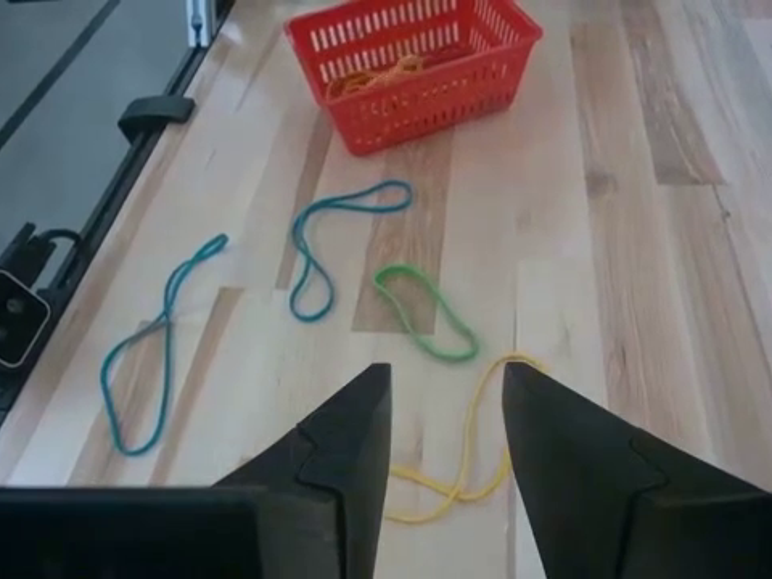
In this image, the depth of the red basket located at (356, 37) is roughly 16 inches.
For a straight-on approach to the red basket, shift the end effector 2 inches left and 4 inches up.
